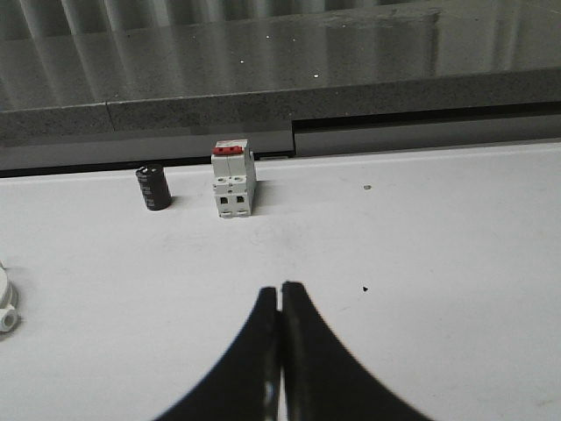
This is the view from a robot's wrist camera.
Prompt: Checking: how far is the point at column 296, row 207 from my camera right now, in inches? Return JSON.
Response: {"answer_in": 18.5}

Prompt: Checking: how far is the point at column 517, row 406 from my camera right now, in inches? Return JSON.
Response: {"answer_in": 10.2}

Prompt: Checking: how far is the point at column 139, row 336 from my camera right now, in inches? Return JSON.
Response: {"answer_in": 13.1}

